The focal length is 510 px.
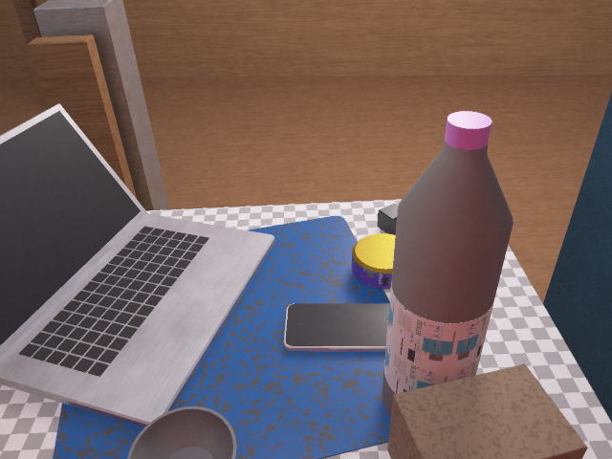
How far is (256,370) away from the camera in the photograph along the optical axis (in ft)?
1.888

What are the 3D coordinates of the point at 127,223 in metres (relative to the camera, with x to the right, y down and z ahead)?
(-0.273, -0.009, 0.786)

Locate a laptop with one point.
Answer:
[67,273]

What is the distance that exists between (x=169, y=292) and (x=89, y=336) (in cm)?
10.9

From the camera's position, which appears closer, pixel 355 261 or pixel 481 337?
pixel 481 337

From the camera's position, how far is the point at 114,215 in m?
0.770

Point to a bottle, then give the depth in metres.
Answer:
[446, 263], 0.381 metres

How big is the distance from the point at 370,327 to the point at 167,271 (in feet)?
0.941

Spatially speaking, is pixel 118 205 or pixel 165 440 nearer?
pixel 165 440

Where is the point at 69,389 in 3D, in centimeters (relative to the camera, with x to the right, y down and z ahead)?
(-25.3, 17.1, 54.8)

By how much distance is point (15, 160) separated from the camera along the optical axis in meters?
0.671

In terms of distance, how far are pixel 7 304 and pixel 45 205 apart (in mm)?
144

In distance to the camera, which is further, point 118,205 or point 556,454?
point 118,205

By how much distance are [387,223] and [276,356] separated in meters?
0.282

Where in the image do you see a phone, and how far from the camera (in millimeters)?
[337, 327], 613 millimeters

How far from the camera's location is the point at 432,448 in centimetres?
40.2

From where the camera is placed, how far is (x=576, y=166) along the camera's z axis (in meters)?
2.509

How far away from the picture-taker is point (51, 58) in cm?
151.3

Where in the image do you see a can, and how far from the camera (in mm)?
[374, 260], 671 mm

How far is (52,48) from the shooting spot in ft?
4.907

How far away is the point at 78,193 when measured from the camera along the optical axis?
73.2 cm
